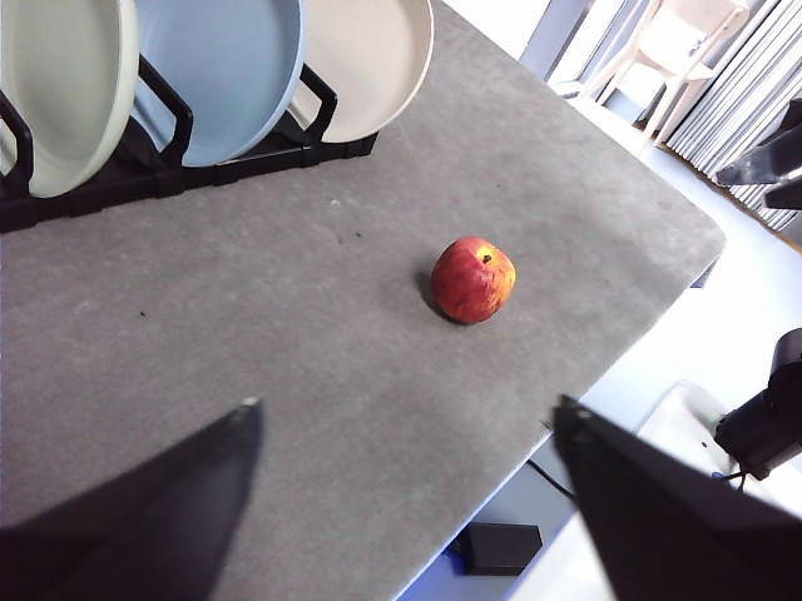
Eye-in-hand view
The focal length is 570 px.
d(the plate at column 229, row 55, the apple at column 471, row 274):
28.3 cm
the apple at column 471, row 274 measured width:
6.9 cm
